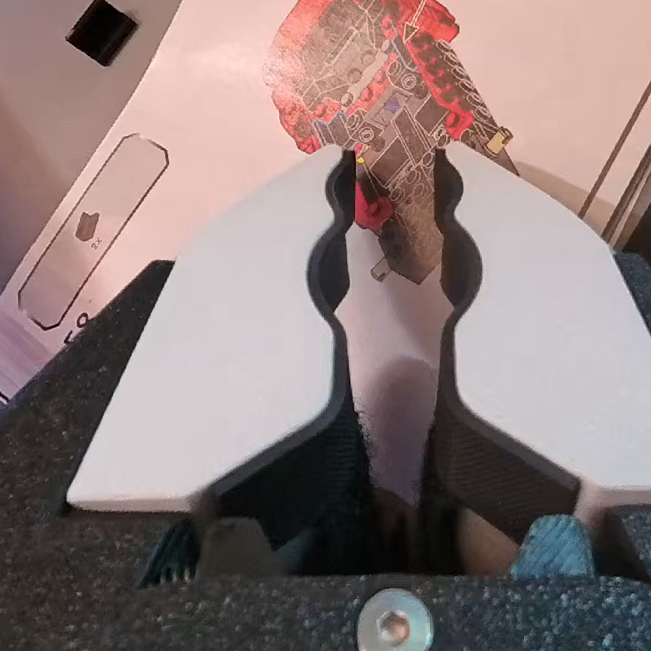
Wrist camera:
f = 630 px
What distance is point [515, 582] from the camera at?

About 0.058 m from the camera.

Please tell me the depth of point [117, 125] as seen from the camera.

Looks like 0.175 m.

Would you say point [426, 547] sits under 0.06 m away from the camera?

nope

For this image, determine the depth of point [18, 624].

Point [18, 624] sits about 0.064 m away.

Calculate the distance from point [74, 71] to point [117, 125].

Roughly 0.026 m in a straight line.

